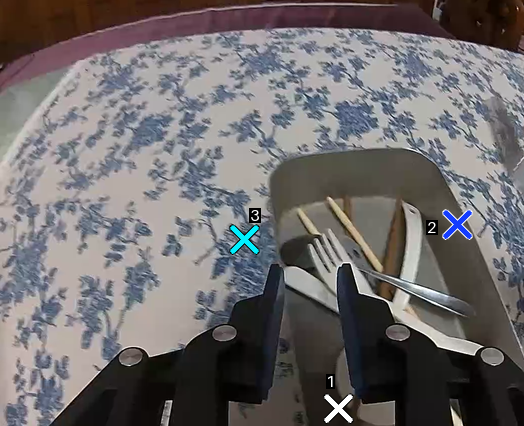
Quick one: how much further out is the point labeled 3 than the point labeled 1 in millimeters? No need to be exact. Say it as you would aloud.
Seventy-eight millimetres

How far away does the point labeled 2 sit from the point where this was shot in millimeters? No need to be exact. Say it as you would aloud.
One hundred seventy-eight millimetres

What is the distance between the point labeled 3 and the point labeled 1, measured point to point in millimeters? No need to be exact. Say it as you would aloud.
One hundred thirty-eight millimetres

